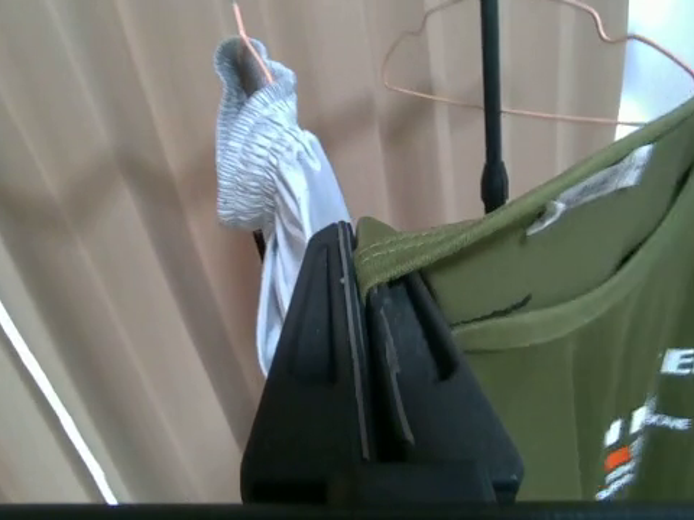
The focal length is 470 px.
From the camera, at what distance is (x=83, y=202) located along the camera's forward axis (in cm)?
53.1

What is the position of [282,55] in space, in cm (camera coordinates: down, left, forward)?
(-26.9, 8.5, 61.7)

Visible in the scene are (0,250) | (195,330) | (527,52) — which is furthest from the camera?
(527,52)

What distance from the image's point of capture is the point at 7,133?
0.474m

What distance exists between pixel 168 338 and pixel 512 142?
0.711 m

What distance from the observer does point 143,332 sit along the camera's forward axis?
0.618 metres

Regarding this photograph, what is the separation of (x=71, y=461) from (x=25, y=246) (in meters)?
0.302

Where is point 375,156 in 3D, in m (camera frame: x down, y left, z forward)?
(-0.164, -0.043, 0.754)

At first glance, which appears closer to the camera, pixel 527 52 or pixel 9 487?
pixel 9 487

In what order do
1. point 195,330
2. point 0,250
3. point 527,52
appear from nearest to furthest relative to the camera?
1. point 0,250
2. point 195,330
3. point 527,52

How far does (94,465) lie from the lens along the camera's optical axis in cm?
63.4

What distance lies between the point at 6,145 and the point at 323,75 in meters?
0.397

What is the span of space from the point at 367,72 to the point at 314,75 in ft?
0.289

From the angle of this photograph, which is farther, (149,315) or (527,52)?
(527,52)

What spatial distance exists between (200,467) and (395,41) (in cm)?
71.5

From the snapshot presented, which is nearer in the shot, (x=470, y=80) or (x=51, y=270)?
(x=51, y=270)

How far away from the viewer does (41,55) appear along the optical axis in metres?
0.471

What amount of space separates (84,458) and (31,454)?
64mm

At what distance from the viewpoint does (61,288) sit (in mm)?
547

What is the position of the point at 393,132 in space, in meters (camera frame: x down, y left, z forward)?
(-0.203, -0.072, 0.756)

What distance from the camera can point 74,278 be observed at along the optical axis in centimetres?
55.3

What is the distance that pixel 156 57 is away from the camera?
0.528 metres

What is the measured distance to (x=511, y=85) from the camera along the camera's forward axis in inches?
34.19
